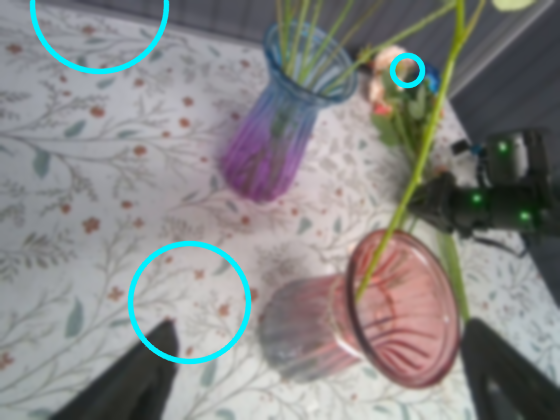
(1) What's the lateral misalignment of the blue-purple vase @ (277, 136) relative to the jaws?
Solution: 4.4cm to the left.
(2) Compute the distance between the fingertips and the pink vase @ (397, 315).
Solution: About 18.5cm.
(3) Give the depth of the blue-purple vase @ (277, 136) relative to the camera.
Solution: About 32.7cm.
